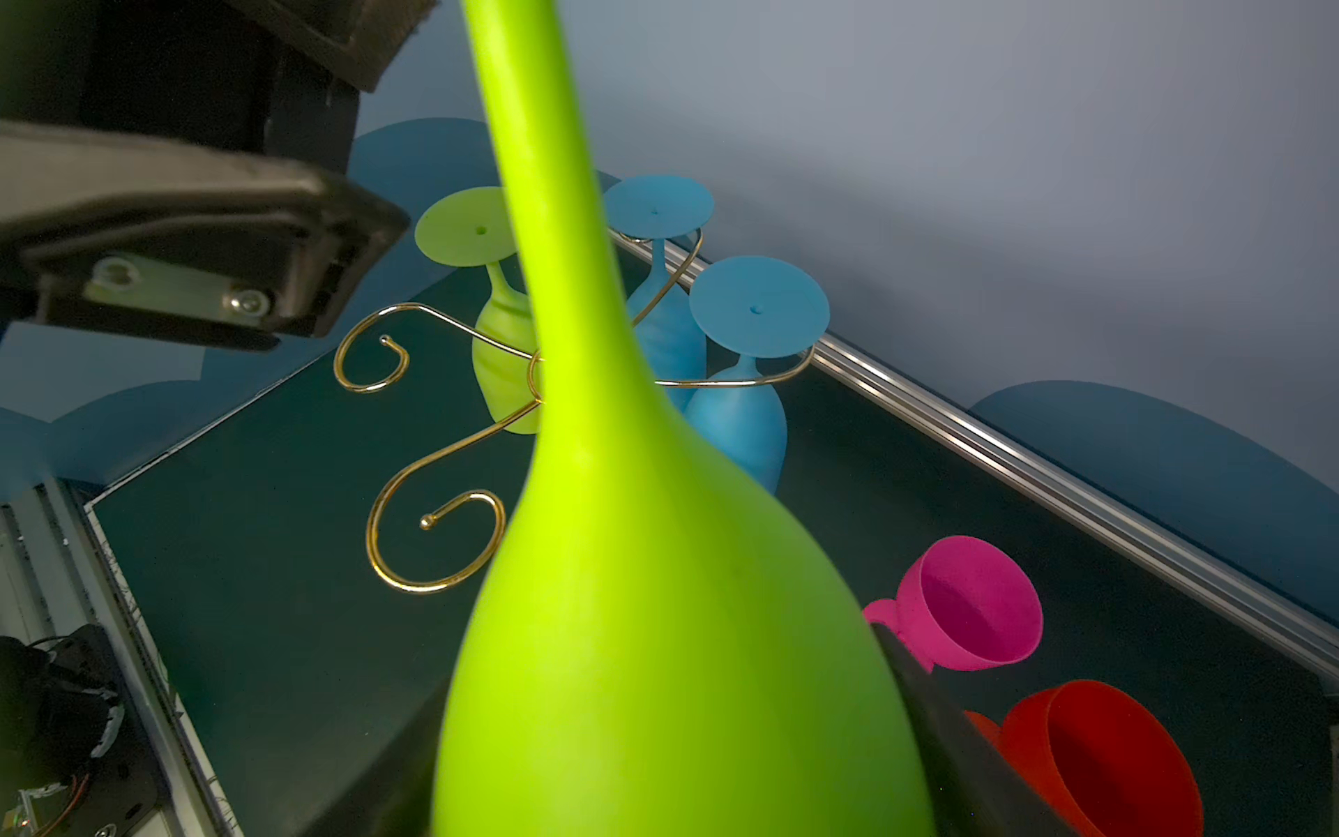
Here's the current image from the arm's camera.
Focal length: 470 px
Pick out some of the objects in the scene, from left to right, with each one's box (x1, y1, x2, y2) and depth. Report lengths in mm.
- blue wine glass: [605, 176, 714, 411], 311 mm
- blue wine glass: [686, 256, 830, 493], 258 mm
- pink cup: [863, 536, 1043, 671], 393 mm
- red cup: [967, 681, 1204, 837], 333 mm

